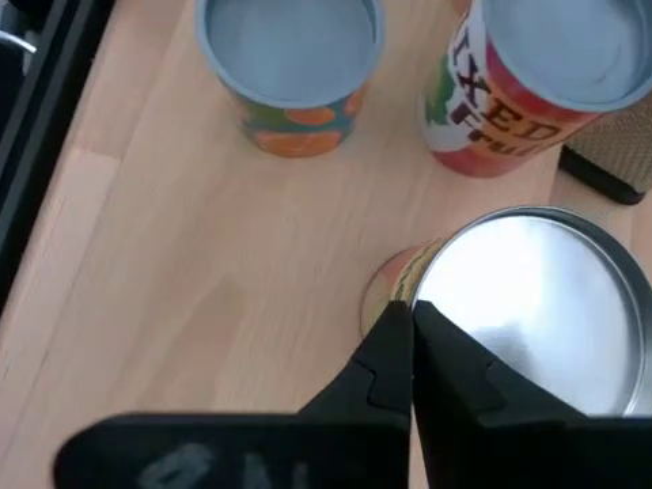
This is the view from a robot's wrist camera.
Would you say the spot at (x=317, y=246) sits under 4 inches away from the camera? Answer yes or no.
no
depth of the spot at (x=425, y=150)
8.2 inches
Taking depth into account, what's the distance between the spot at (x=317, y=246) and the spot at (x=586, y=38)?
5.1 inches
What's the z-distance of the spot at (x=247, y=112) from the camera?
6.5 inches
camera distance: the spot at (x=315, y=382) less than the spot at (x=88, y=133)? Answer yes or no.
yes
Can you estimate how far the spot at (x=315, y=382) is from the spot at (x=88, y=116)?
7.5 inches
